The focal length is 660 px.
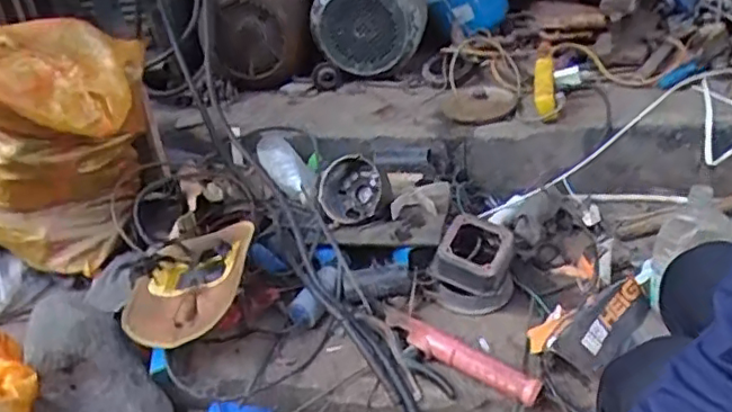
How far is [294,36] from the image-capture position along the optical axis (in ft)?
5.051

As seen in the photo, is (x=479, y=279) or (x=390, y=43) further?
(x=390, y=43)

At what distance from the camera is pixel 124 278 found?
3.829ft

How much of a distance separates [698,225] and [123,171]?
39.88 inches

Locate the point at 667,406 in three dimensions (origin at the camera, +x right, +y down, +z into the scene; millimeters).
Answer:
(174, 116, 387)

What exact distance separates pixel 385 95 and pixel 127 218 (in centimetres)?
61.0

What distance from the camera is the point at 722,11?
1475mm

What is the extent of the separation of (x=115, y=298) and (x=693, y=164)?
3.571 ft

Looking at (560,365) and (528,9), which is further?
(528,9)

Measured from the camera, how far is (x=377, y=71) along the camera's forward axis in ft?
4.987

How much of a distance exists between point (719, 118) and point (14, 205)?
4.325 ft

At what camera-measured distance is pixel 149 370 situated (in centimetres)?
103.9

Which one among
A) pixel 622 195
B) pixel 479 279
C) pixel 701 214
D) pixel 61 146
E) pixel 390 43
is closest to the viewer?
pixel 701 214

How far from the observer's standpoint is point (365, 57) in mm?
1505

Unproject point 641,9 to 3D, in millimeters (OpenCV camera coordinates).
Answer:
(630, -450, 1525)

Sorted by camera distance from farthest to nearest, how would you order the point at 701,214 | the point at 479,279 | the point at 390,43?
the point at 390,43 > the point at 479,279 > the point at 701,214

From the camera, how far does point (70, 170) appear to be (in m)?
1.221

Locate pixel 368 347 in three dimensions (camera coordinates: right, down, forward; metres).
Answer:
(0.004, 0.218, 1.024)

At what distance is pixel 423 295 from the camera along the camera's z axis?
1.101 m

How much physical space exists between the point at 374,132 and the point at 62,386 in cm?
75.8

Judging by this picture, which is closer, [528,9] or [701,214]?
[701,214]

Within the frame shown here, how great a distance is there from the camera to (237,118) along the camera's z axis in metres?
1.482

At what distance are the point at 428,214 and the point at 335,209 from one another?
0.169 metres
